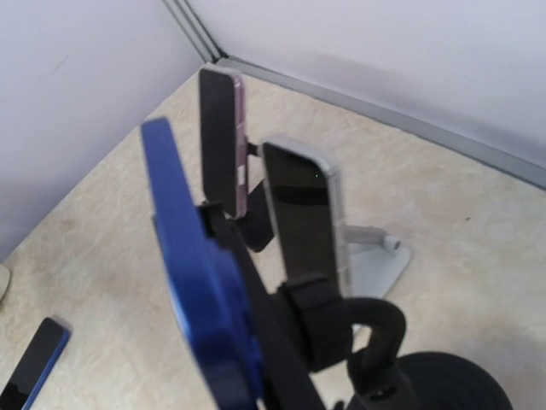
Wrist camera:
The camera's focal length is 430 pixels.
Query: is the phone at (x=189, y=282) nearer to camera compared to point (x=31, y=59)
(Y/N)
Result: Y.
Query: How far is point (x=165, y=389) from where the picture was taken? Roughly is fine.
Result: 42 centimeters.
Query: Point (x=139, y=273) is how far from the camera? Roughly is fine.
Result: 55 centimeters.
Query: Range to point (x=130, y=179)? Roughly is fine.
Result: 70 centimeters.
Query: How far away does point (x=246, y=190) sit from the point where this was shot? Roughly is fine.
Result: 43 centimeters.
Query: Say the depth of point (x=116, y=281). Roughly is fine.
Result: 56 centimeters.
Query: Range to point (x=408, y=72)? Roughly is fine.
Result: 45 centimeters.
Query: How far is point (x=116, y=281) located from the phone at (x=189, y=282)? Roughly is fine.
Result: 54 centimeters.
